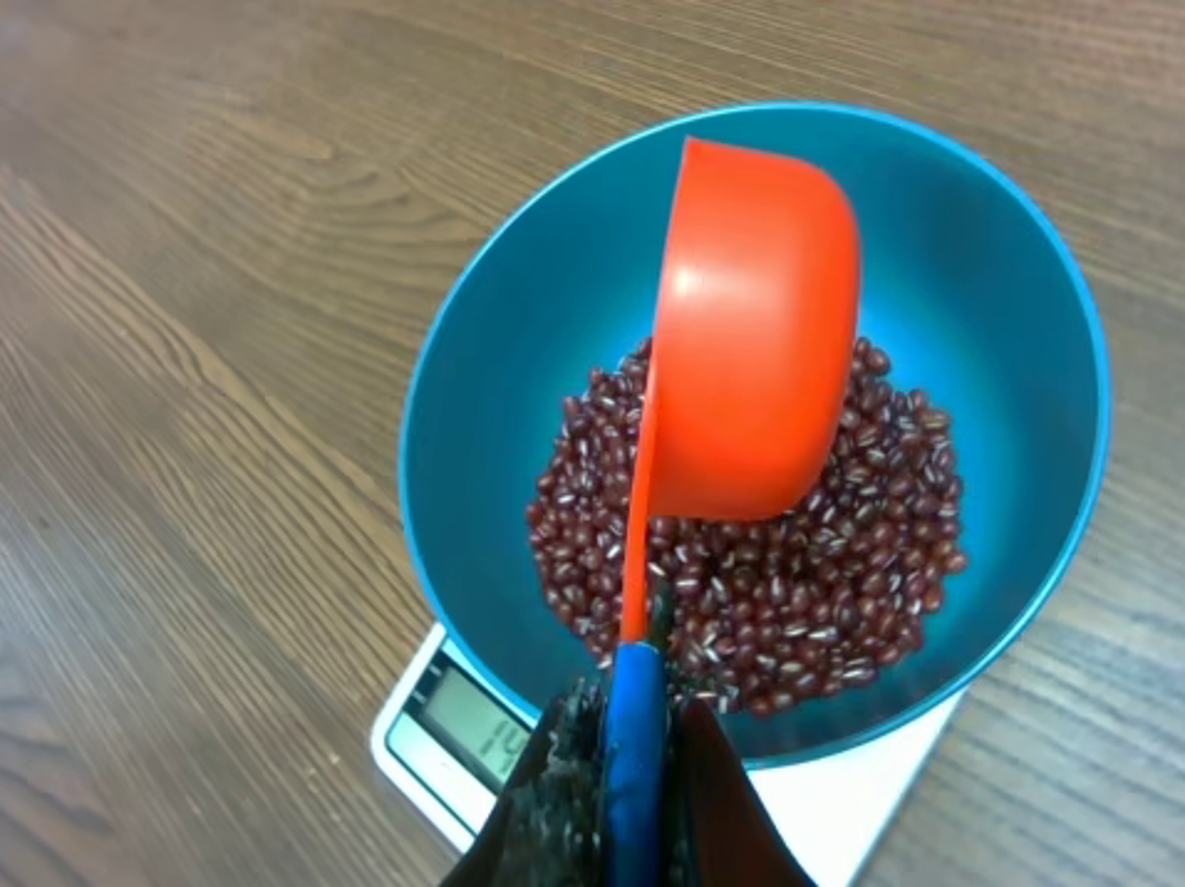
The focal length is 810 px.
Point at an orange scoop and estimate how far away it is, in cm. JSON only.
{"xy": [757, 301], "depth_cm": 11.1}
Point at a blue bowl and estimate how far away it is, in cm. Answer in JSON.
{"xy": [977, 310], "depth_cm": 21.4}
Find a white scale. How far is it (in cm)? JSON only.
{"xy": [449, 732], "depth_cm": 26.6}
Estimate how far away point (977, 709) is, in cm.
23.8
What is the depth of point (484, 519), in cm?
22.4
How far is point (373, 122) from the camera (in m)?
0.43
